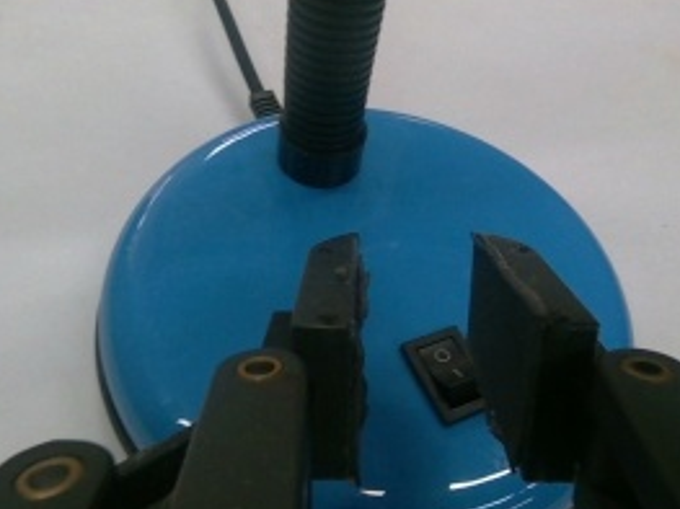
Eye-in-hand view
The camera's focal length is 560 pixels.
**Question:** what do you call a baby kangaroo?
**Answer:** a joey

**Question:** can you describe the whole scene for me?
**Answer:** a glossy round blue base, which looks like the bottom of a desk lamp, rests on a pale surface with a ribbed dark neck rising from it and a cord trailing off behind. a black rocker switch is set into the base. two dark gripper fingers reach in from the bottom of the view, one on each side of the switch.

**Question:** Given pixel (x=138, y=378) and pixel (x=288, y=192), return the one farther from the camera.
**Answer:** Pixel (x=288, y=192).

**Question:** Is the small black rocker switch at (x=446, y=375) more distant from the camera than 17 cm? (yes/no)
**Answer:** No.

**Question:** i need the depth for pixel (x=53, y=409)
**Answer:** 13.5 cm.

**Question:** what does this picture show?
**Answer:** it shows a gripper's black fingers reaching over a round blue base that has a ribbed black neck and a rocker switch.

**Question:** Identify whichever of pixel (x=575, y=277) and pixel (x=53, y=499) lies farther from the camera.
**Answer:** Pixel (x=575, y=277).

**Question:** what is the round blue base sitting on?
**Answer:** it's sitting on a plain white surface.

